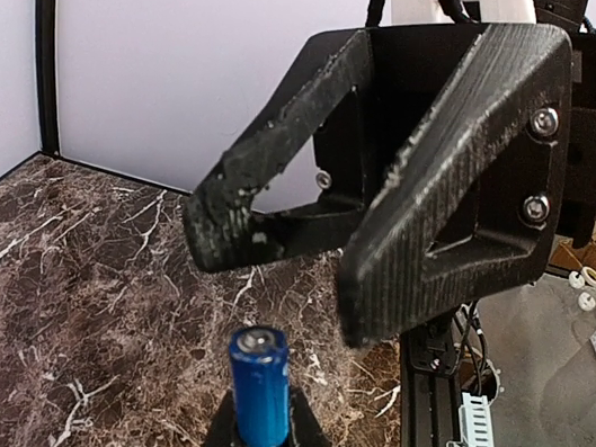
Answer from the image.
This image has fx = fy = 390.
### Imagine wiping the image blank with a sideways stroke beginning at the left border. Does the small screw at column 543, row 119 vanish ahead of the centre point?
no

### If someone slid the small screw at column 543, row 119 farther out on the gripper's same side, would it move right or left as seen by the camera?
right

